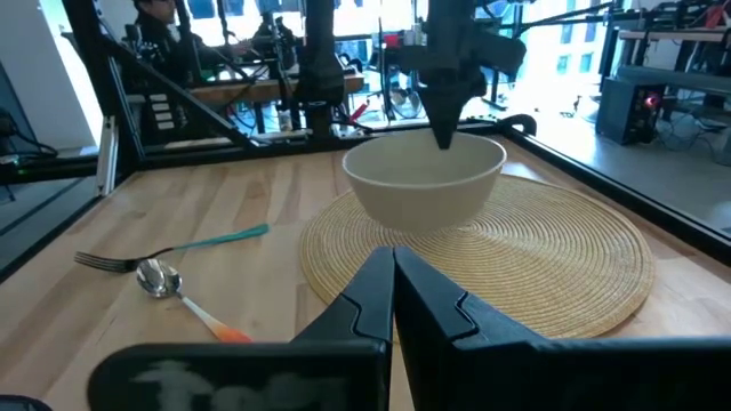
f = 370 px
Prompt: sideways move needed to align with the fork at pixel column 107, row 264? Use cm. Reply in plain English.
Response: Lining my fingers up with the fork at pixel column 107, row 264 takes a sideways move of 30.4 cm left.

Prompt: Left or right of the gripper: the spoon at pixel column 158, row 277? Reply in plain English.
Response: Horizontally, the spoon at pixel column 158, row 277 is offset from the gripper to the left.

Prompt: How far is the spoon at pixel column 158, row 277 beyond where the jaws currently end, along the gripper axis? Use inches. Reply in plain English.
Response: For the fingertips to be even with the spoon at pixel column 158, row 277, the arm must advance 8.6 in.

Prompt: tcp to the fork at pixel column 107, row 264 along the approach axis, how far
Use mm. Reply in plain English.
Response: Counting only the direction the gripper points, the fork at pixel column 107, row 264 is ahead of the jaw tips by 270 mm.

